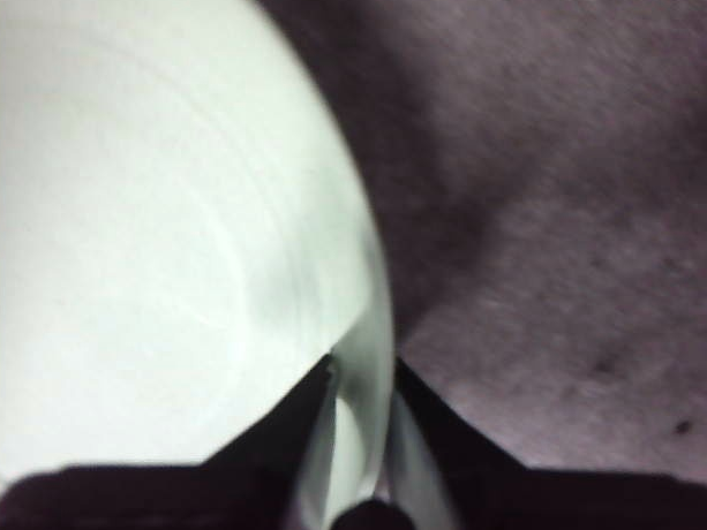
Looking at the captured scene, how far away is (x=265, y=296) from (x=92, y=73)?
0.220 feet

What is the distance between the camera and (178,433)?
152 millimetres

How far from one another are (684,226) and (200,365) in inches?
4.86

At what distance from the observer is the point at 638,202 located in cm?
11.3

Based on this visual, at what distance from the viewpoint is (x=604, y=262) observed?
0.118 meters

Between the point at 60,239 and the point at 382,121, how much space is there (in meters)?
0.090

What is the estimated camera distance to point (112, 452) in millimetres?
159

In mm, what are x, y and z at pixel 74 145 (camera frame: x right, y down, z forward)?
(-69, -30, 131)

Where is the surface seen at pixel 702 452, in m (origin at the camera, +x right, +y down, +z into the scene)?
(0.086, 0.046, 0.126)

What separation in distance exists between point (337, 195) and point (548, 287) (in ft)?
0.179

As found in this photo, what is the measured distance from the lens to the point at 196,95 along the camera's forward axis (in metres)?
0.123

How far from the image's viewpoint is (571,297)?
0.122 meters

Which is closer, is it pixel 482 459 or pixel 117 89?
pixel 482 459

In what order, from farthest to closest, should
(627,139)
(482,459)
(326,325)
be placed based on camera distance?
(326,325), (627,139), (482,459)

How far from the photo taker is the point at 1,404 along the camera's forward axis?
0.160 m

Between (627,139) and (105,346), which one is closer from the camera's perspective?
(627,139)

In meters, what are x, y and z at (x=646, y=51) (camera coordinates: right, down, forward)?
(0.059, -0.043, 0.104)

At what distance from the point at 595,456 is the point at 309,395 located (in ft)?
0.260

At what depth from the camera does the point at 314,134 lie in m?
0.121

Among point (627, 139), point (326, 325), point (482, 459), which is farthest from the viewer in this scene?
point (326, 325)

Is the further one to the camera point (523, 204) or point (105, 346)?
point (105, 346)

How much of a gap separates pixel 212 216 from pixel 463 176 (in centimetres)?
6.2

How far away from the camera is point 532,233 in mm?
119
